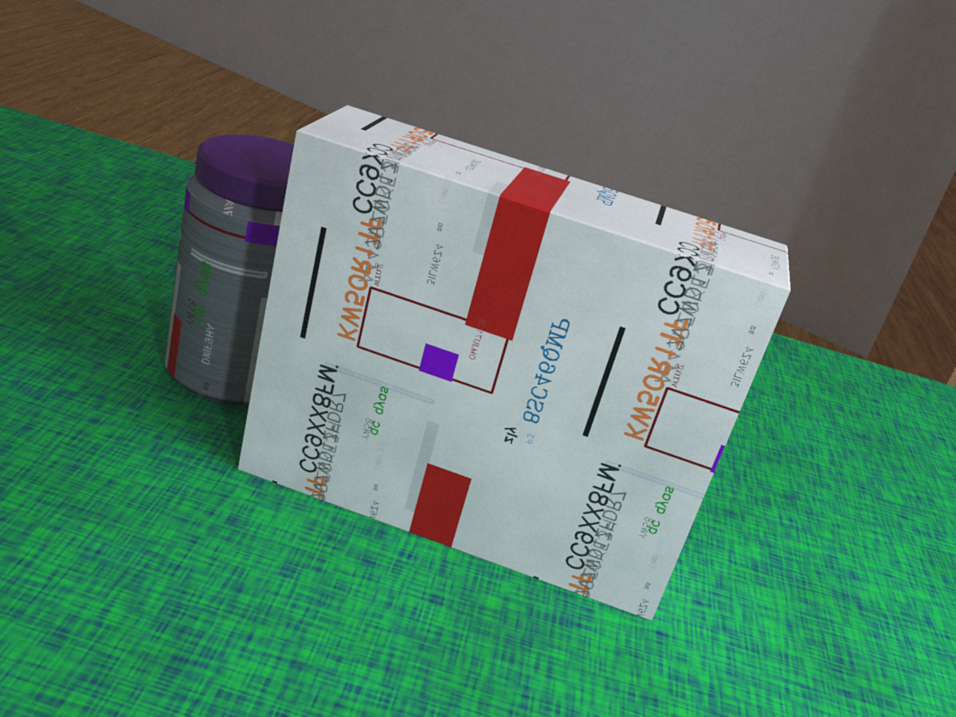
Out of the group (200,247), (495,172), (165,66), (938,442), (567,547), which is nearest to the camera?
(495,172)

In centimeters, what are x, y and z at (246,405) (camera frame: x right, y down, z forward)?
(-11.9, 2.4, 53.9)

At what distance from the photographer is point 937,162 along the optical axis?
3081 mm

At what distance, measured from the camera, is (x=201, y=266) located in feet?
1.640

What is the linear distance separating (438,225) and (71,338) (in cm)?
24.6

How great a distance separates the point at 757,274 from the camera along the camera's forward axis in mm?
397

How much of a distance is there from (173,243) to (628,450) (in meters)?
0.382

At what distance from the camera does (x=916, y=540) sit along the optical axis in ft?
1.925

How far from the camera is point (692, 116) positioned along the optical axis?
135.49 inches

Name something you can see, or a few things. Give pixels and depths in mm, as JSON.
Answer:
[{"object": "box", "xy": [503, 354], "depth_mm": 432}]

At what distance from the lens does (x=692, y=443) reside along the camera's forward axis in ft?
1.400

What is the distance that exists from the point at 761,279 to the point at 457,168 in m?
0.127

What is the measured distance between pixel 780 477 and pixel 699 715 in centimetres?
22.3

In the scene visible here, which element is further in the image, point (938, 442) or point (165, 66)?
point (165, 66)

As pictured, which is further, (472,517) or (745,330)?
(472,517)

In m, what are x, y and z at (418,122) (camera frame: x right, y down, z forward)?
(-0.228, -0.906, 4.027)

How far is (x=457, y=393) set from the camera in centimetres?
44.4

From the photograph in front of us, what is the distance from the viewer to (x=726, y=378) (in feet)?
1.352
